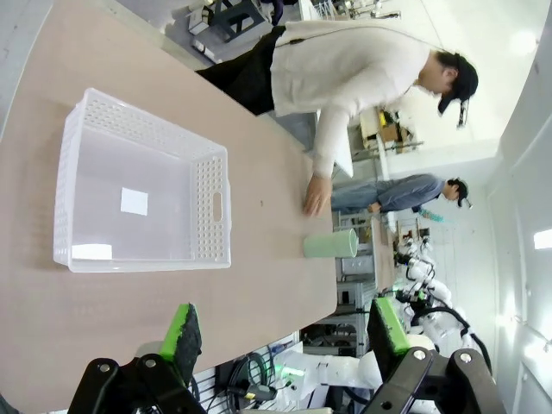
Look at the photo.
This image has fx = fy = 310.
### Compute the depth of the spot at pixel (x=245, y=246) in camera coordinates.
Maybe 68.7 cm.

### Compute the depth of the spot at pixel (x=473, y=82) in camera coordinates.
Maybe 92.5 cm.

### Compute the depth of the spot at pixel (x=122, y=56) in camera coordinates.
Maybe 42.7 cm.

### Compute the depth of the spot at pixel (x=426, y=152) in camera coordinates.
Maybe 422.7 cm.

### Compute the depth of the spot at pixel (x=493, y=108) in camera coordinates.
Maybe 339.0 cm.

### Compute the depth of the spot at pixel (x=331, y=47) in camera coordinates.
Maybe 94.4 cm.

